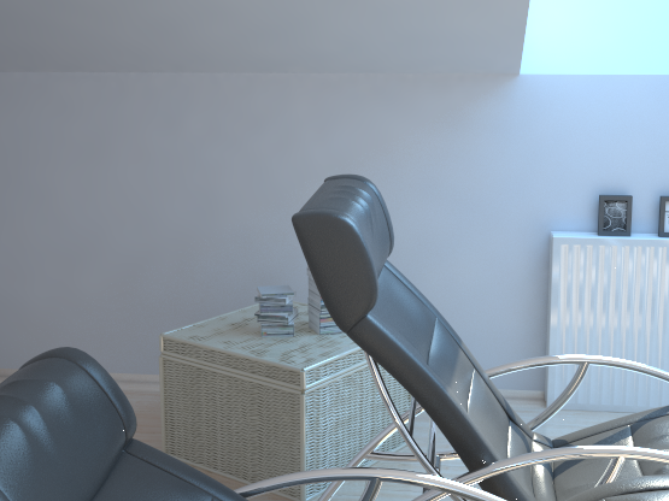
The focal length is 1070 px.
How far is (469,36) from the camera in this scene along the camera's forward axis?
4.40 m

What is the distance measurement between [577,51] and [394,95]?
0.83m

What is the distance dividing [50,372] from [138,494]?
1.11 feet

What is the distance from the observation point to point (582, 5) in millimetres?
4799

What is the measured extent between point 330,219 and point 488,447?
2.42ft

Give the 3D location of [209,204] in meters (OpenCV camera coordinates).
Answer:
(-0.59, -0.22, 5.01)

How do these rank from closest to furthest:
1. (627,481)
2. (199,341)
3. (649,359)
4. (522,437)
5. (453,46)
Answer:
(627,481), (522,437), (199,341), (453,46), (649,359)

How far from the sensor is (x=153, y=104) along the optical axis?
16.2 ft

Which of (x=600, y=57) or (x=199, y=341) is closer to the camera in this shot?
(x=199, y=341)

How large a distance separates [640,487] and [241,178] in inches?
114

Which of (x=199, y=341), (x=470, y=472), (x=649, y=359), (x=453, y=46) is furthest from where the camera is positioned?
(x=649, y=359)

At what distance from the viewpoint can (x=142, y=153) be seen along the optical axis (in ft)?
16.4

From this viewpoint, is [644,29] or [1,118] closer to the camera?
[644,29]

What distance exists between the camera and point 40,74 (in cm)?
497

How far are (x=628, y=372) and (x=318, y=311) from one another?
152 centimetres

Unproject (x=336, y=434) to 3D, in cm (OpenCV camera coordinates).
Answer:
(1, 69, 407)

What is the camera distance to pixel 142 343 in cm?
520

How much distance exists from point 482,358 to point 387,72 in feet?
4.58

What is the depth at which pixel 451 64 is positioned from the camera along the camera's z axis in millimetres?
4663

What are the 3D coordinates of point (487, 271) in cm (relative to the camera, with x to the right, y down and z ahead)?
(70, 10, 492)

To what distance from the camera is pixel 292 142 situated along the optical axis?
4901 mm

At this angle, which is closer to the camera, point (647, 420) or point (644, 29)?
point (647, 420)

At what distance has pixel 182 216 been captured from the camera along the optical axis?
5.04 m
